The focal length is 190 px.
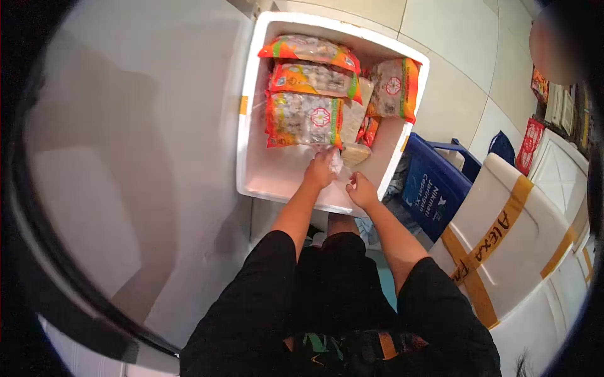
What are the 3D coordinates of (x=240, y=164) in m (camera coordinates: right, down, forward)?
(-0.178, -0.076, 0.505)

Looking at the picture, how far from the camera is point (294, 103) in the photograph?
18.41 inches

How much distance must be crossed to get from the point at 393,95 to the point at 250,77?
1.134 feet

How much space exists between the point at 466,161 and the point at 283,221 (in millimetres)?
889

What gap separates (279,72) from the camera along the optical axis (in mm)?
408

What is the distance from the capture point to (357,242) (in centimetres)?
61.3

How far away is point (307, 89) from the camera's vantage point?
1.320 feet

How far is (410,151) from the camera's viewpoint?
752 mm

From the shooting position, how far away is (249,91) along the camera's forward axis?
1.298 feet

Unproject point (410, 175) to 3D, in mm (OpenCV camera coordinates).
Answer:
(453, -69, 756)

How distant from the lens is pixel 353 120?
534mm

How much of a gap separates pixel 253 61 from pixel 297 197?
33.4 centimetres

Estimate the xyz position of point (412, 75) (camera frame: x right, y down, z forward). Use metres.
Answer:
(0.247, -0.272, 0.340)

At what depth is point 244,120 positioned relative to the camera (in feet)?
1.427

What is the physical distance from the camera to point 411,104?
0.365 meters

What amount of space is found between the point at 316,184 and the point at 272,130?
0.201m
